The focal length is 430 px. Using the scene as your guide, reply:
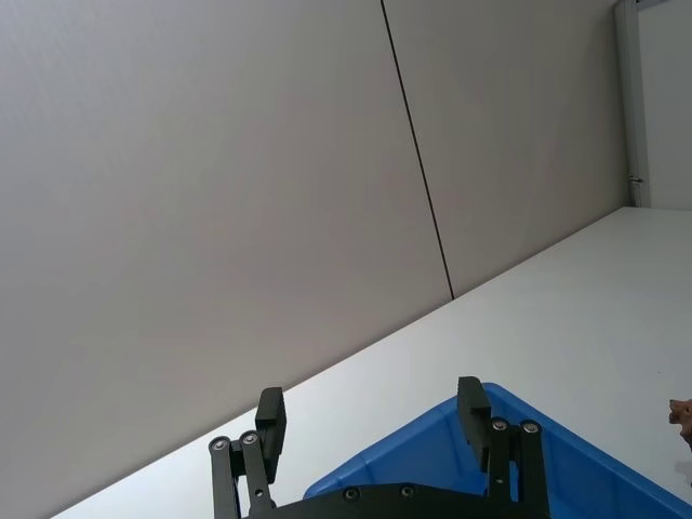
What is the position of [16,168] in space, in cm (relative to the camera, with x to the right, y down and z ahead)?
(-31.8, -8.2, 40.6)

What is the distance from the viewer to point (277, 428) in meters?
0.16

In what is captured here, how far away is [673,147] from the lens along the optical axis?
2.266 feet

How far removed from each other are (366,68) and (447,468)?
46.6cm

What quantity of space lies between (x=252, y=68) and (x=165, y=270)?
0.826 ft

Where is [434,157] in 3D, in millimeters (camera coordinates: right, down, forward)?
(125, -139, 616)

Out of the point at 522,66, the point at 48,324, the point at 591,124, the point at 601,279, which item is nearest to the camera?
the point at 48,324

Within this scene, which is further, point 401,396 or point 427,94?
point 427,94

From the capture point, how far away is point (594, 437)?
362mm

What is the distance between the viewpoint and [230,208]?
19.77 inches

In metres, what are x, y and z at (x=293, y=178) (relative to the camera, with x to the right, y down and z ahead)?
(-0.067, -0.092, 0.530)

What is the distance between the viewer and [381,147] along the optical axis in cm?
57.7

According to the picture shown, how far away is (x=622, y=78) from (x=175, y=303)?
0.80 m

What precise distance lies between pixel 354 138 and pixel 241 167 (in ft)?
0.50

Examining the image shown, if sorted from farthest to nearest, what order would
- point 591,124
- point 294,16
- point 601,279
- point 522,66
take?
1. point 591,124
2. point 522,66
3. point 601,279
4. point 294,16

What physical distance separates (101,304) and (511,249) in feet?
1.98

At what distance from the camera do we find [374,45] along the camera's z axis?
550 mm

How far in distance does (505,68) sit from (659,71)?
25.8 centimetres

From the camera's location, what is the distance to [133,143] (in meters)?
0.45

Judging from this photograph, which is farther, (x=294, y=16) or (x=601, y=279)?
(x=601, y=279)

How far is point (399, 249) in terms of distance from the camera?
617mm

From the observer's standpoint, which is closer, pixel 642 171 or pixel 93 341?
pixel 93 341

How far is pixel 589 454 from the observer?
0.875ft
